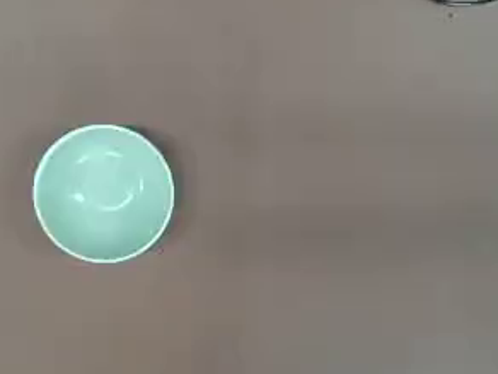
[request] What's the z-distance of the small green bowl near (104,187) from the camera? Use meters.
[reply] 0.599 m
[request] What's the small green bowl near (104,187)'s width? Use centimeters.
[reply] 12.3 cm
